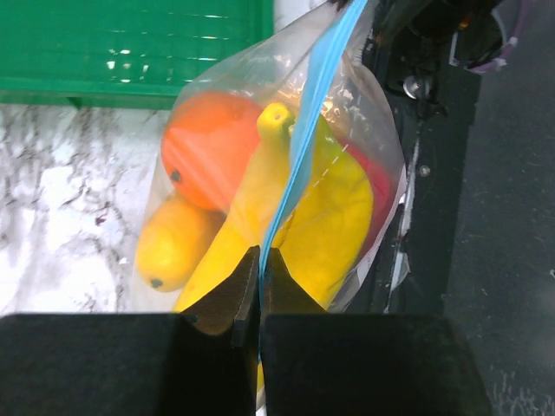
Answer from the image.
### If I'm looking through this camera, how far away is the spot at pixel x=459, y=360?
3.0 centimeters

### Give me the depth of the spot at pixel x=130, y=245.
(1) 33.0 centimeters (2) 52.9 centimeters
(1)

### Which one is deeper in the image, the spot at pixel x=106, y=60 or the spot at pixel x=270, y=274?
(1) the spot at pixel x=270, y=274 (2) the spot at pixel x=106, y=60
(2)

